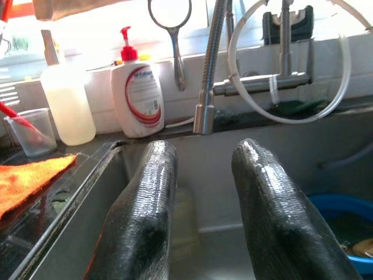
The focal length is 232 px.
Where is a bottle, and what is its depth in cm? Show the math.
Location: (185, 222)
Opposite edges: (184, 258), (186, 188)
Apparent span = √((186 - 184)² + (258 - 188)²) = 70 px
True span ≈ 13.7 cm
Distance = focal length × true span / apparent span = 232 × 13.7 / 70 = 45.4 cm
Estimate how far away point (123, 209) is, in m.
0.061
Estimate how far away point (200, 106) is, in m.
0.272
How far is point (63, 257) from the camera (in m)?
0.214
